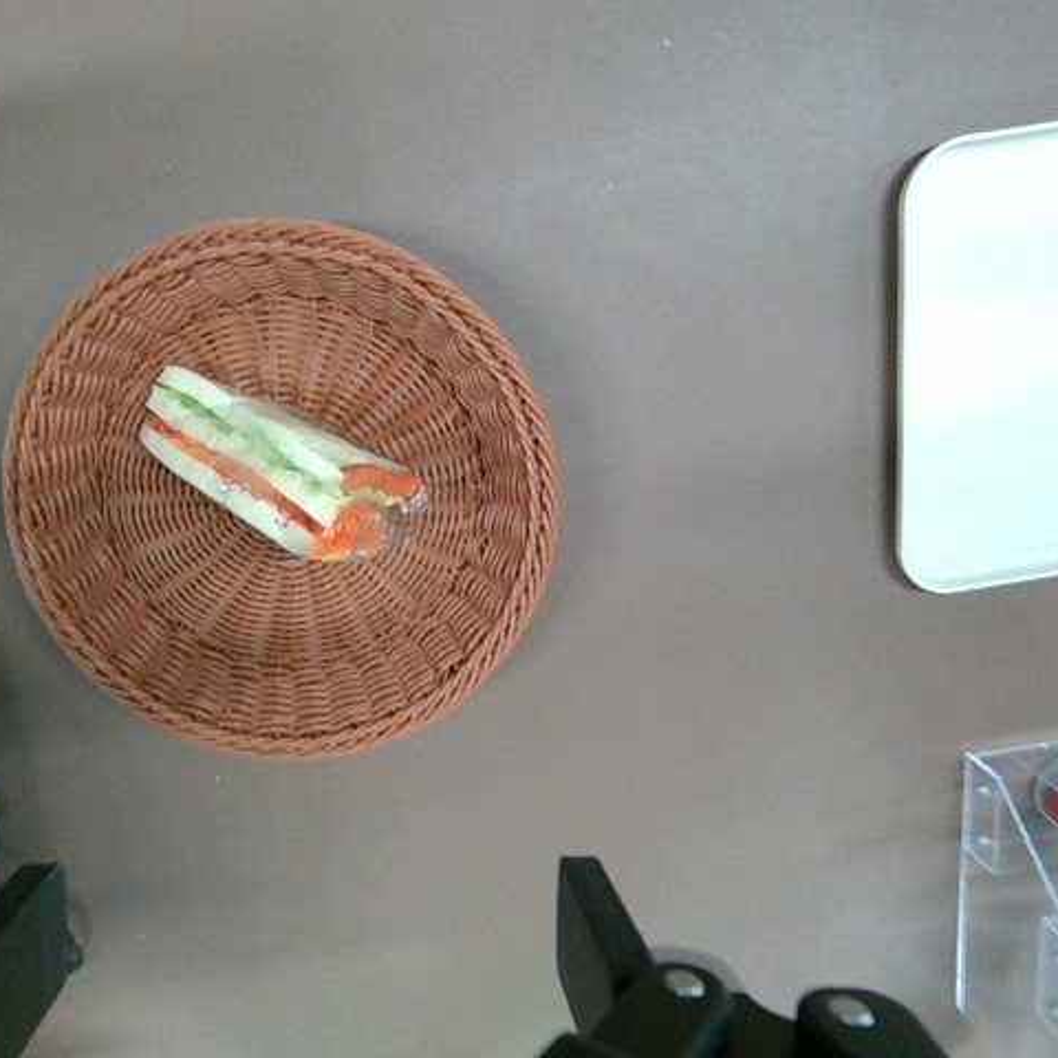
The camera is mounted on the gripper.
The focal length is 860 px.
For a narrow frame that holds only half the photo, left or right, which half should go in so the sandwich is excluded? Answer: right
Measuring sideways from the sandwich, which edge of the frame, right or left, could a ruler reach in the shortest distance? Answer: left
